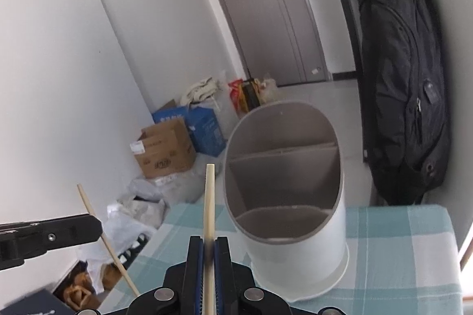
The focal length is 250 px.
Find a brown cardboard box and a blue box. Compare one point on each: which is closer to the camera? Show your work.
Brown cardboard box: pixel (162, 150), depth ≈ 118.5 cm
Blue box: pixel (201, 121), depth ≈ 137.7 cm
Comparison: 118.5 < 137.7
Closer: brown cardboard box
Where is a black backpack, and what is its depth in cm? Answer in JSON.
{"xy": [402, 88], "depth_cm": 28.8}
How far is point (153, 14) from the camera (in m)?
1.413
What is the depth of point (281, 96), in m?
2.099
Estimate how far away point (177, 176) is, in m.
1.212
